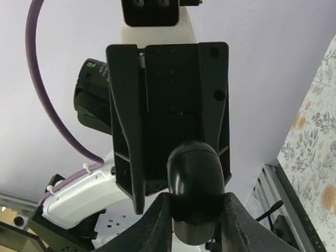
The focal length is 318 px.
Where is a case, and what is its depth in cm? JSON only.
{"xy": [195, 189], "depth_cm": 12.7}
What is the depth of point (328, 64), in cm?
62.6
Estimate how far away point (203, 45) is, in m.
0.223
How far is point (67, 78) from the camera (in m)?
0.715
